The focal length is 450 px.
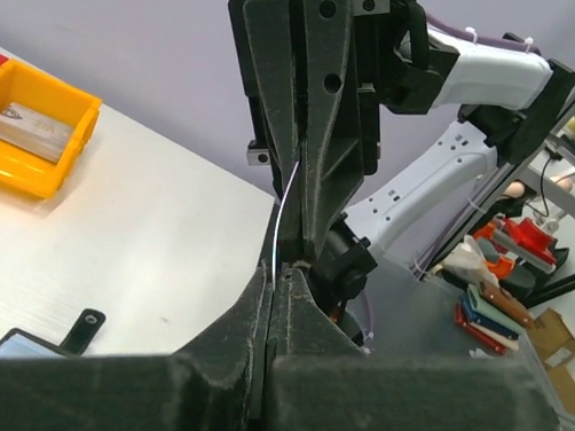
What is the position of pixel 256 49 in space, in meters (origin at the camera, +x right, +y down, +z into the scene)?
(-0.015, -0.078, 0.213)

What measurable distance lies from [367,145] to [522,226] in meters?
1.350

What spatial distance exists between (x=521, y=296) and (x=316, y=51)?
1.812m

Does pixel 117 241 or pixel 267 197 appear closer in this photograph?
pixel 117 241

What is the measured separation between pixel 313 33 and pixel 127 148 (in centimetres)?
58.0

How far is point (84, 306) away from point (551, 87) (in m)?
0.536

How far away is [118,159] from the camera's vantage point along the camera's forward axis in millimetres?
685

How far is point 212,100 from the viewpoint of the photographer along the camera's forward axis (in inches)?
31.55

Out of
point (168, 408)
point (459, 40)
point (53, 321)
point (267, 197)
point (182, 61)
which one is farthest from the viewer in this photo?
point (267, 197)

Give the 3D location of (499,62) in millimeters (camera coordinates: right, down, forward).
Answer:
(198, -142, 410)

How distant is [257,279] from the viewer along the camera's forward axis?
0.126 meters

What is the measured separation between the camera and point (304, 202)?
196 millimetres

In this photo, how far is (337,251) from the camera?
1.772 feet

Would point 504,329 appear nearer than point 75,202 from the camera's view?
No

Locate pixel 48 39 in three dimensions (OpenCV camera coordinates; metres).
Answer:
(-0.408, -0.300, 0.778)

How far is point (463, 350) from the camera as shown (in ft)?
2.523

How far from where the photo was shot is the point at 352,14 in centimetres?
20.6

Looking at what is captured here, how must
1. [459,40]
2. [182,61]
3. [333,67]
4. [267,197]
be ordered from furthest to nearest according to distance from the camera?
[267,197] → [182,61] → [459,40] → [333,67]

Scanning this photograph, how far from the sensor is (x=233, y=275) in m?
0.615

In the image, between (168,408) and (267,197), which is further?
(267,197)

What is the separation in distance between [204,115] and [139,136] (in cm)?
12.1

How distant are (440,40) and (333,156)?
0.201m

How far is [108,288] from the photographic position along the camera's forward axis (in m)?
0.492
